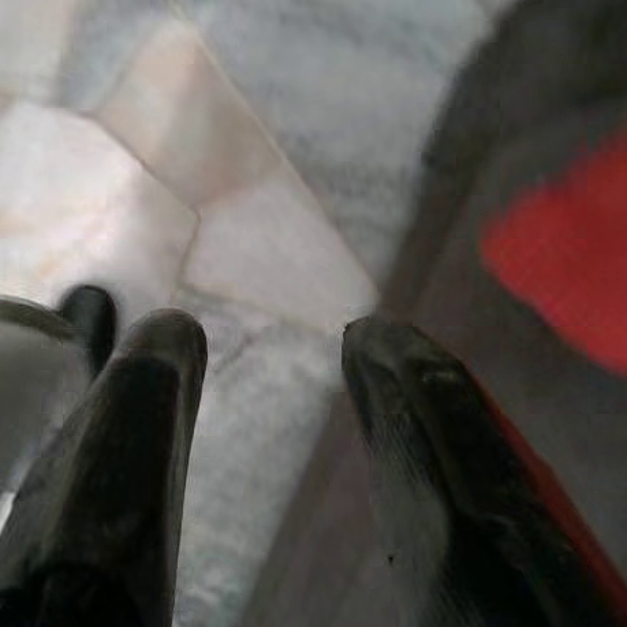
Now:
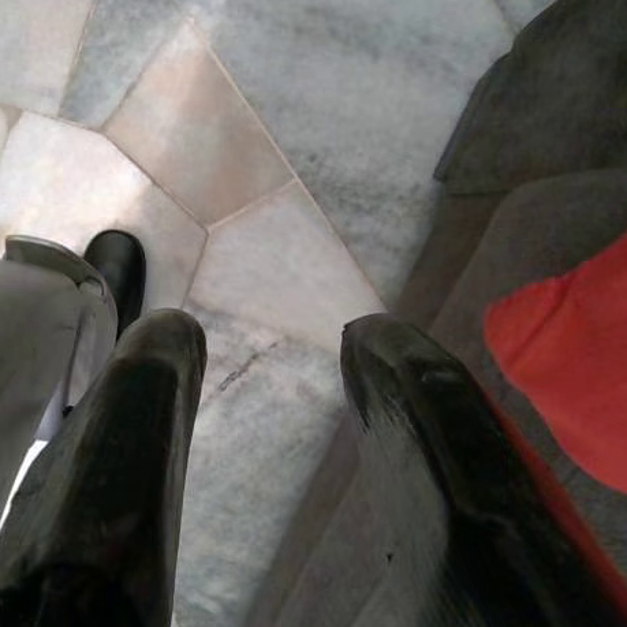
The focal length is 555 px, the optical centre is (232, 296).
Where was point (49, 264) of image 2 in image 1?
moved
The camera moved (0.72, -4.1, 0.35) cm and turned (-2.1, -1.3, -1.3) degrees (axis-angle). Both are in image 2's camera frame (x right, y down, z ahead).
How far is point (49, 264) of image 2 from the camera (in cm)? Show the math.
Match in image 1: it moved, so can't triangulate
Depth ≈ 31.7 cm
